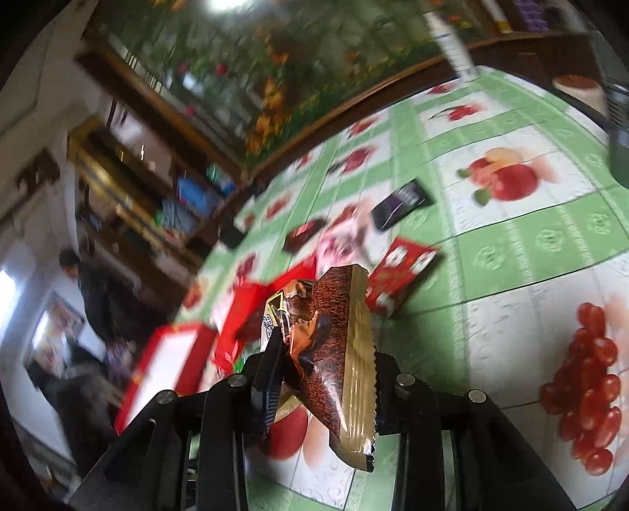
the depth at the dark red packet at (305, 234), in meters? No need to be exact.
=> about 0.34m
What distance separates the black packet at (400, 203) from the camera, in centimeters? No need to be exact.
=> about 22cm
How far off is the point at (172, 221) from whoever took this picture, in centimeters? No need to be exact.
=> about 177cm
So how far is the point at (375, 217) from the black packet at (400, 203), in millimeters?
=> about 35mm
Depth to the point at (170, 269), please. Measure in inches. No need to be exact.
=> about 145in
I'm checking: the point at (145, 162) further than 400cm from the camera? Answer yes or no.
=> no
